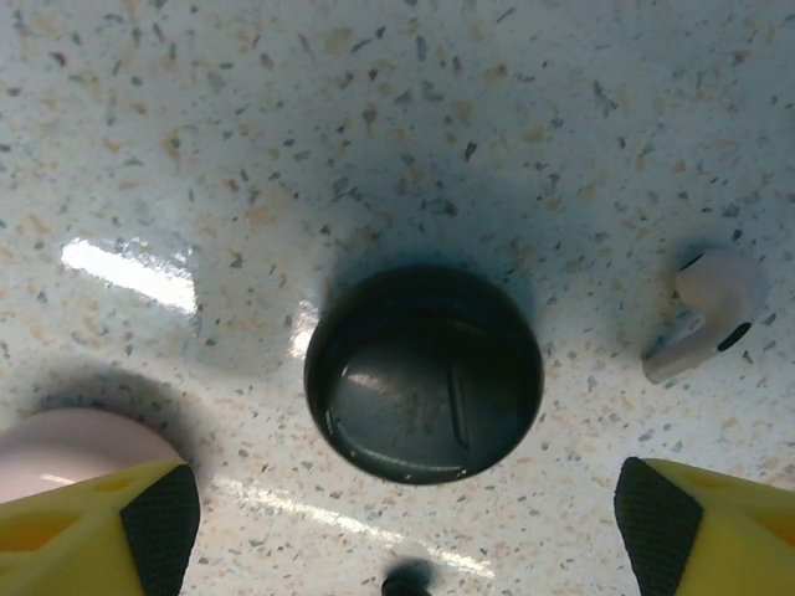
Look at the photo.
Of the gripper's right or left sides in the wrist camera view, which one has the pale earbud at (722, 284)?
right
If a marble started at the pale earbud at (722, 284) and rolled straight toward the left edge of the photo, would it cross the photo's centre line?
yes
